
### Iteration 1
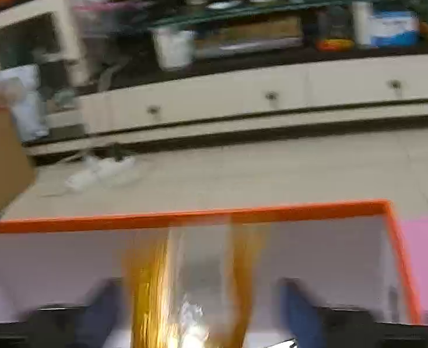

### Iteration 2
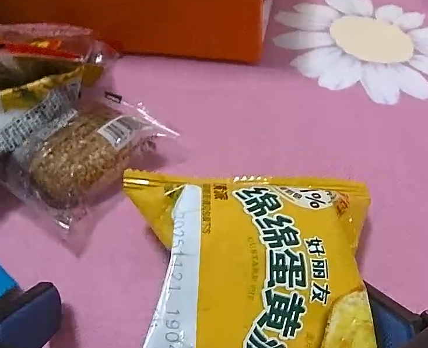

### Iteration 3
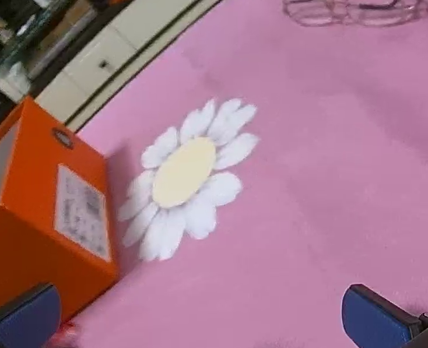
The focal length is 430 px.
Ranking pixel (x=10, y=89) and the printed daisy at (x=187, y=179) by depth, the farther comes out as pixel (x=10, y=89).
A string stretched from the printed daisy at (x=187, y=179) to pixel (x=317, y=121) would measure 0.11 m.
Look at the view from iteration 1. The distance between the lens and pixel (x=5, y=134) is 1.49 m.
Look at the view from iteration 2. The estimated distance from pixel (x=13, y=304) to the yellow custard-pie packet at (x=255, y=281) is 0.07 m.
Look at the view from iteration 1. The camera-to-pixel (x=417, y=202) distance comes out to 1.05 m.
